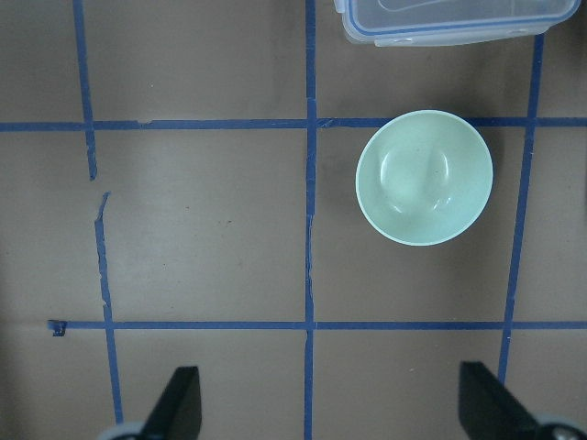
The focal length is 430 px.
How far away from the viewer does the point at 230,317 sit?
522mm

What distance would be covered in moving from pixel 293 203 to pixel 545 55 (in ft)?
1.02

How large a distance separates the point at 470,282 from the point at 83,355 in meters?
0.49

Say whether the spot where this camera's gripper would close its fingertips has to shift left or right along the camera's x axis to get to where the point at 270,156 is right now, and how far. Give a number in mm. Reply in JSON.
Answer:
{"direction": "left", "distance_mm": 40}

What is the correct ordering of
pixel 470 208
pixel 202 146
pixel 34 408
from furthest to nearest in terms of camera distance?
1. pixel 34 408
2. pixel 202 146
3. pixel 470 208

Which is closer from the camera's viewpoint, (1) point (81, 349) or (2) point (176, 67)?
(2) point (176, 67)

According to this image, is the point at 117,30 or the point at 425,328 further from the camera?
the point at 425,328

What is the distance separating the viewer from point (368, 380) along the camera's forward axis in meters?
0.54

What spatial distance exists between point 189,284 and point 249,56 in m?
0.27

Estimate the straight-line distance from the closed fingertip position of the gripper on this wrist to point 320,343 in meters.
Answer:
0.38

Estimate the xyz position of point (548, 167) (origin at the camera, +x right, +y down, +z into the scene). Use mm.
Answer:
(283, -59, 475)

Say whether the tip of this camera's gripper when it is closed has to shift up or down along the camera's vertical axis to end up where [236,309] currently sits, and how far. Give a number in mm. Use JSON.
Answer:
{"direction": "down", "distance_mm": 51}

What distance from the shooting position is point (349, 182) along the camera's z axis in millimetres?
483

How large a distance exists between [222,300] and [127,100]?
0.25 metres

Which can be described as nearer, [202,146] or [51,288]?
[202,146]

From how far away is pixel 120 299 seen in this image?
0.52m

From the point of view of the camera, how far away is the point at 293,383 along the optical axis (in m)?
0.54

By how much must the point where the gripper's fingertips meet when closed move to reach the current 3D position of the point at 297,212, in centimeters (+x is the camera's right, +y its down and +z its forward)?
(-0.9, -6.7, 33.2)

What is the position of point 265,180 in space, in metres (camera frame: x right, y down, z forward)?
(-0.034, -0.045, 0.485)

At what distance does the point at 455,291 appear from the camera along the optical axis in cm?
50.9

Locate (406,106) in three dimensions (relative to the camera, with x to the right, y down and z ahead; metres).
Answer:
(0.121, -0.123, 0.464)

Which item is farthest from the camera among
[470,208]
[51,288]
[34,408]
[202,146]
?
[34,408]

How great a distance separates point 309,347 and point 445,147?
11.24 inches

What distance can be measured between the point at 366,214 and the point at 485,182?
12.3 centimetres

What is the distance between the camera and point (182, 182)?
0.49 m

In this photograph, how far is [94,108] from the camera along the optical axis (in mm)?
470

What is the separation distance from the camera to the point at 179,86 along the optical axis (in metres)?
0.46
